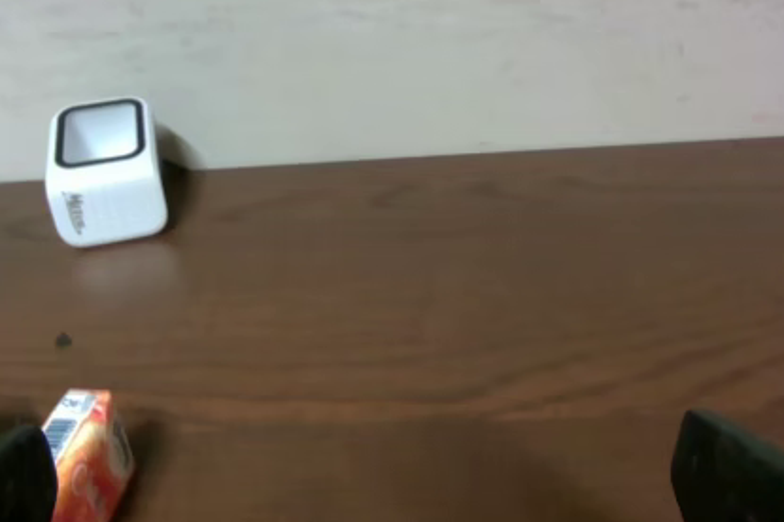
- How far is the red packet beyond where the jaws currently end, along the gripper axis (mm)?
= 130
